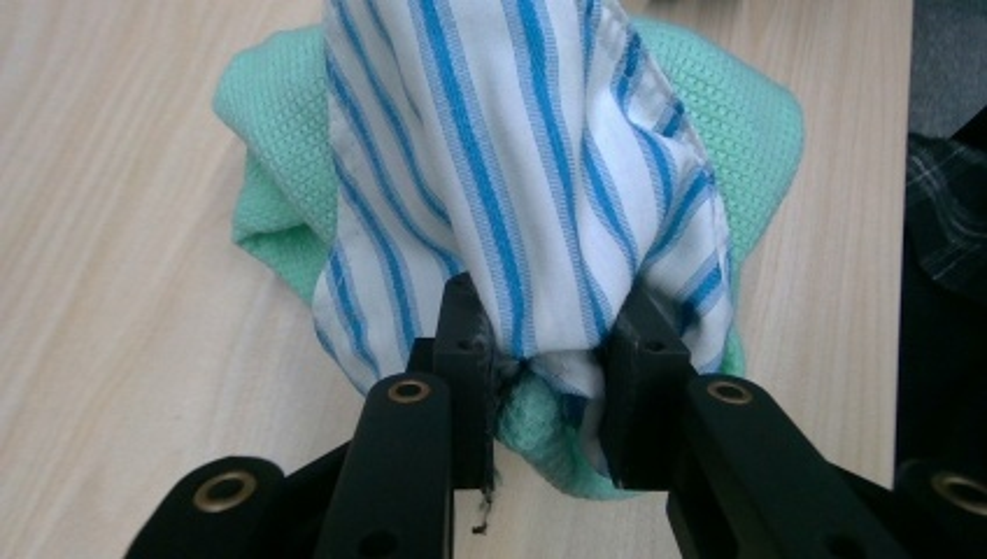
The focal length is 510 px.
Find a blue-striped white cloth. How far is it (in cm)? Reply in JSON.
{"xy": [520, 157], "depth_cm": 7.8}
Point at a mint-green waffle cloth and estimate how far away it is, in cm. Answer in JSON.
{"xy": [273, 94], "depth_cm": 12.3}
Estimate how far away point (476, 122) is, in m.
0.078
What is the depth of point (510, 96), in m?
0.076
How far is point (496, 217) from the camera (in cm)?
8.2
